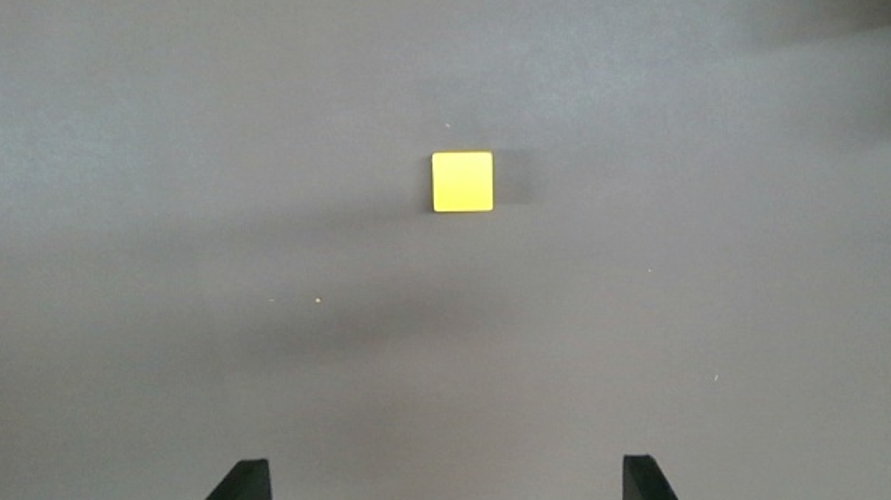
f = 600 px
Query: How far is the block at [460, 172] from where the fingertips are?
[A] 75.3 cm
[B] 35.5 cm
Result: [B] 35.5 cm
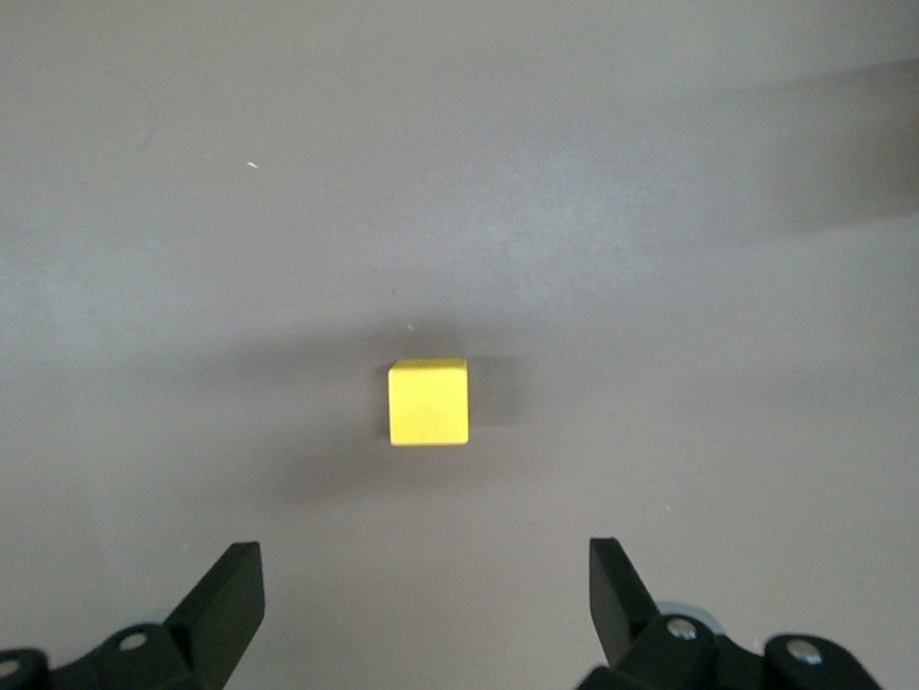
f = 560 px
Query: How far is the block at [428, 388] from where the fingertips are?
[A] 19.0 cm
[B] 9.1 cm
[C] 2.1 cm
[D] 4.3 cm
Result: [A] 19.0 cm
